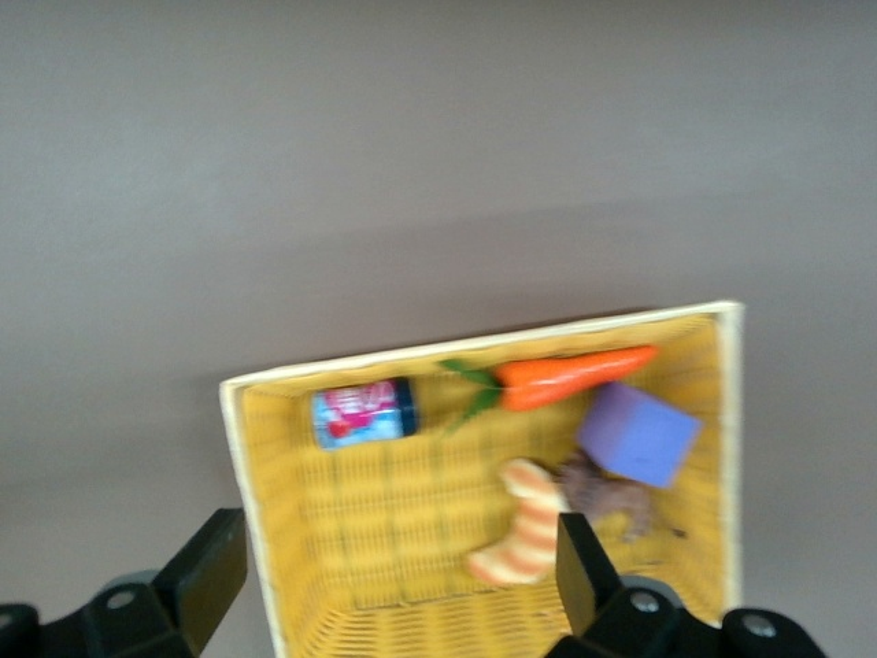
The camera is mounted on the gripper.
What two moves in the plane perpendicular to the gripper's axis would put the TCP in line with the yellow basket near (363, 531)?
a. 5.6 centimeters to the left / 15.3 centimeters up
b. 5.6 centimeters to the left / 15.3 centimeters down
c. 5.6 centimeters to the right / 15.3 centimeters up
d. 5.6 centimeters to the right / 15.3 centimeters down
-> b
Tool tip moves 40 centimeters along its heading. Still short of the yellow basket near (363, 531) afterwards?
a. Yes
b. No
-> b
